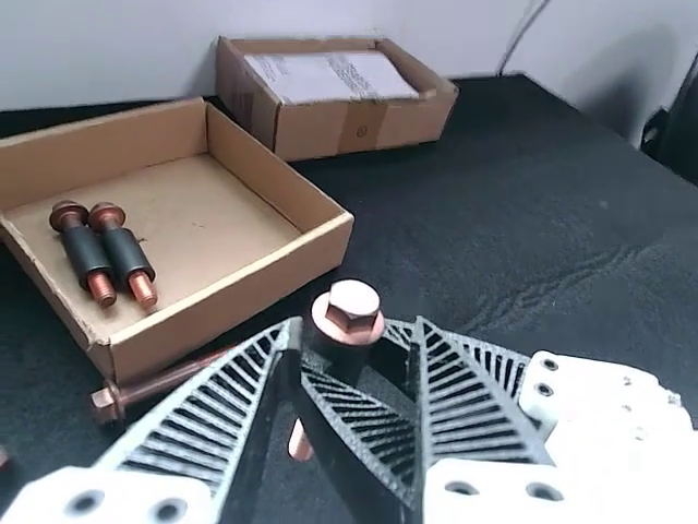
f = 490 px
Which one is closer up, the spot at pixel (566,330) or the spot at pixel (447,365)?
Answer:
the spot at pixel (447,365)
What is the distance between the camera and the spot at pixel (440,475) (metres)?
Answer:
~0.071 m
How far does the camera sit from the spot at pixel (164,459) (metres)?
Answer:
~0.081 m
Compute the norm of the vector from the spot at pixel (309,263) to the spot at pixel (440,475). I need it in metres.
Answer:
~0.275 m
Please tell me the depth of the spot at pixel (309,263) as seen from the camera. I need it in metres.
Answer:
~0.342 m
